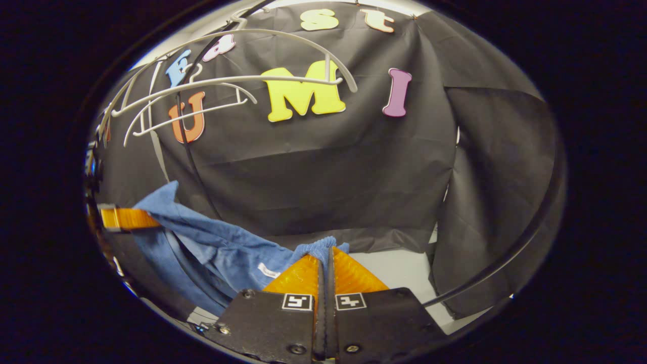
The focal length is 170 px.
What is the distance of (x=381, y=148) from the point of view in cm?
73.1

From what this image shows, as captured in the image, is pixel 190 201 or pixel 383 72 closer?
pixel 383 72

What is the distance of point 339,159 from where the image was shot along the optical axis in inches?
30.27

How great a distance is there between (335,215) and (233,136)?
2.539ft

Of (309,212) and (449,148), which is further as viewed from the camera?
(309,212)

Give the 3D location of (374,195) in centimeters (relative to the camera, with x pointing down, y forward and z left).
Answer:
(6.0, 89.1, -28.6)

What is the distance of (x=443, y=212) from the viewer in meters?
0.70

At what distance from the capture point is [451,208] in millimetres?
634

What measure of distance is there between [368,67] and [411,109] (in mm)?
297

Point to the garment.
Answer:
(222, 248)

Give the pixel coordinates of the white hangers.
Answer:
[227, 78]

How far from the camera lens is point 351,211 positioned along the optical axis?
3.171 ft

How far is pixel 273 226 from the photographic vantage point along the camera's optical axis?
3.342ft

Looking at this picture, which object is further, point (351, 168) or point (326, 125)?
point (351, 168)

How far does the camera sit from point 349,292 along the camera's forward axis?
0.232ft

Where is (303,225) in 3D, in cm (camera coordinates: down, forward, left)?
(29.1, 102.7, 14.1)

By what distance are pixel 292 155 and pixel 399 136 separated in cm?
52.4

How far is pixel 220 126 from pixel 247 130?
0.16 meters

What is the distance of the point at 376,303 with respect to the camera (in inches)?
2.13
